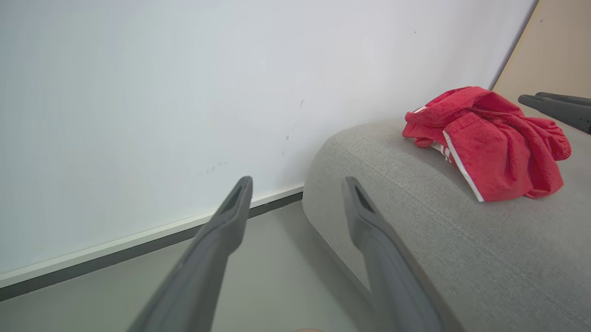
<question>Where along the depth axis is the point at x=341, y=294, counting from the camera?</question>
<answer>About 0.533 meters</answer>
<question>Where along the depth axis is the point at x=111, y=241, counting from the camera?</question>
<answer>About 0.476 meters</answer>
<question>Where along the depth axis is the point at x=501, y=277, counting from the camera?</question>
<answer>About 0.272 meters</answer>
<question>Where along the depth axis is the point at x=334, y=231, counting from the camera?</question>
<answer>About 0.484 meters</answer>
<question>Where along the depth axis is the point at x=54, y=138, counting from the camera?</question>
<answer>About 0.332 meters</answer>
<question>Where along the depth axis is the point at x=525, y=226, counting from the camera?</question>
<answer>About 0.298 meters</answer>
